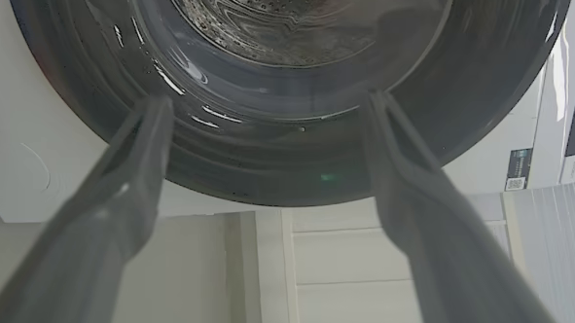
- i need the depth for pixel <348, 320>
(in inches) Format: JSON
- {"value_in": 77.7}
- Please report the distance between the lens and pixel <438, 131>. (in inches) Format: JSON
- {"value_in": 19.2}
- How much distance separates the camera from pixel <299, 287>, in inches? Format: JSON
- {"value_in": 80.2}
- What depth does the camera see pixel <473, 88> at, in inches? Format: JSON
- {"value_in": 17.9}
- Please report the distance between the lens and pixel <5, 60>. (in inches) Format: JSON
- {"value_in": 19.5}
